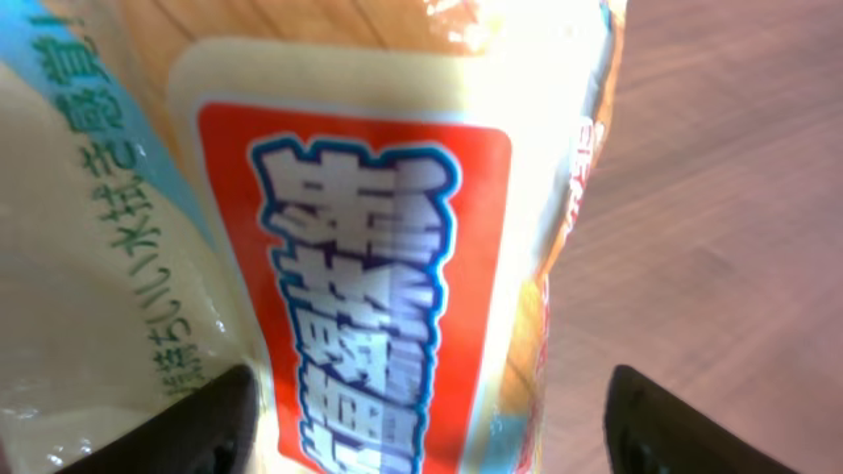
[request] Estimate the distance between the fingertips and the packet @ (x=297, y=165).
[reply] around 5.6 centimetres
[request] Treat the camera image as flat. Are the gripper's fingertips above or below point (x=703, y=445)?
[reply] above
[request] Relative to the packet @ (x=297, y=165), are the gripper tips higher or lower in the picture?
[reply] lower
